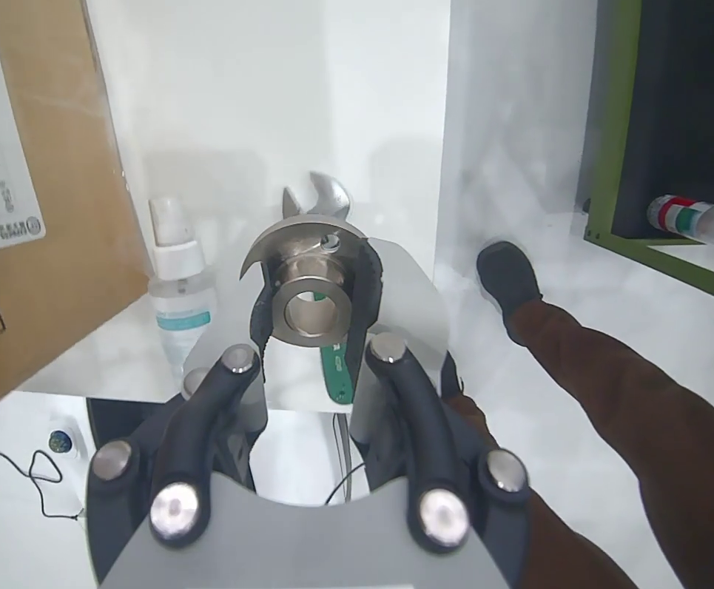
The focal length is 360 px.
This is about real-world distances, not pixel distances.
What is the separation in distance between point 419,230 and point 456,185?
613mm

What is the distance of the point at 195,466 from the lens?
0.207ft

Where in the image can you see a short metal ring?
[308,312]

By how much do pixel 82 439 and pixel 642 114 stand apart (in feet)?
3.773

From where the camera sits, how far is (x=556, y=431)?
994 millimetres

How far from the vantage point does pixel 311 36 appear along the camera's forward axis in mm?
167

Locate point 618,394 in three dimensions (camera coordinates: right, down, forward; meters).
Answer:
(0.358, 0.138, 0.513)

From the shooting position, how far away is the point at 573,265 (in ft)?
2.703

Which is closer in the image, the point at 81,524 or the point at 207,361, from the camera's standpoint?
the point at 207,361

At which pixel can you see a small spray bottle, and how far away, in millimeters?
(178, 280), 188 millimeters

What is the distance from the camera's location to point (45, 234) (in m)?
0.137

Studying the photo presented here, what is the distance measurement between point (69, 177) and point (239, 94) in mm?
95

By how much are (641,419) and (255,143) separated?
1.809 feet

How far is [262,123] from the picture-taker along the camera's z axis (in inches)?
7.24

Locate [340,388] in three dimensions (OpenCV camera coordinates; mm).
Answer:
(-12, 61, 238)

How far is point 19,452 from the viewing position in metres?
1.075

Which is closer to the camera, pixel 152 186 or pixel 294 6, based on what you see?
pixel 294 6

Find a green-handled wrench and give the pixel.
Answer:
(323, 196)

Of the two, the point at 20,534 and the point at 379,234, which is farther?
the point at 20,534

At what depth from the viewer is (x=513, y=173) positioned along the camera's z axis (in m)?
0.749
